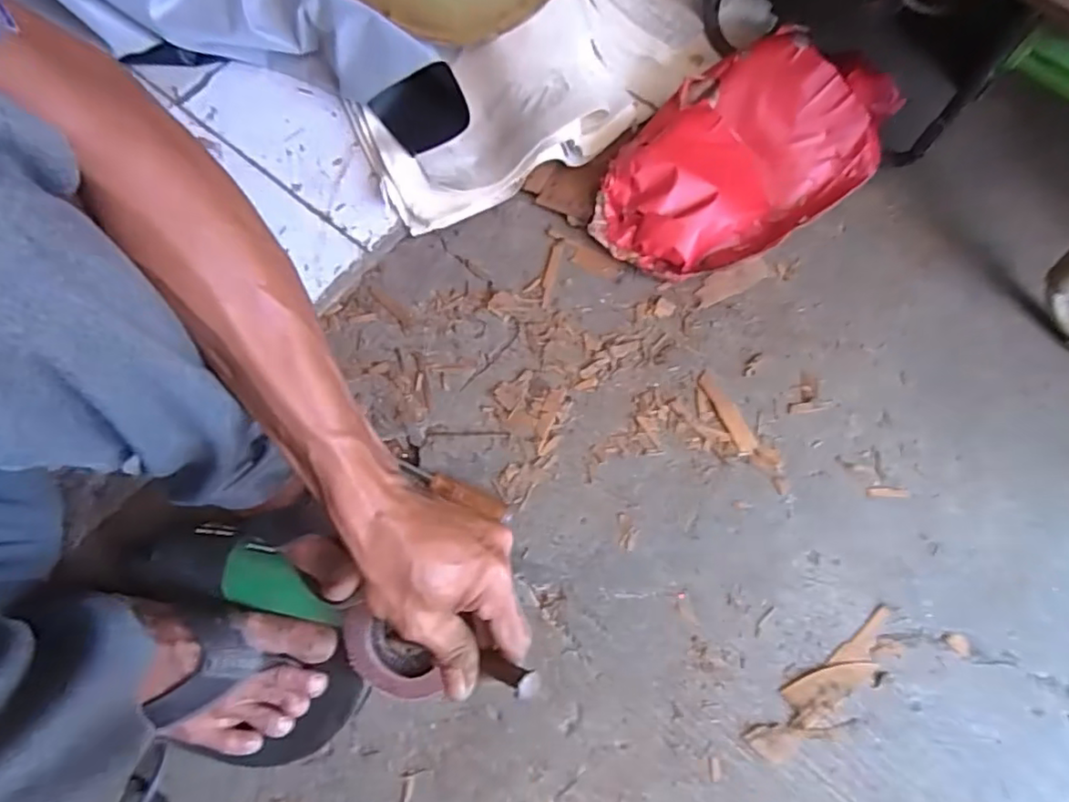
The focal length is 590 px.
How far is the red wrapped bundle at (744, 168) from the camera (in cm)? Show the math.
Edges: (612, 256), (882, 73)
True size ≈ 35.1 cm
Size in pixels = √((882 - 612)² + (256 - 73)²) = 326 px
Distance from the camera = focal length · true size / size in pixels = 590 · 35.1 / 326 = 63.5 cm
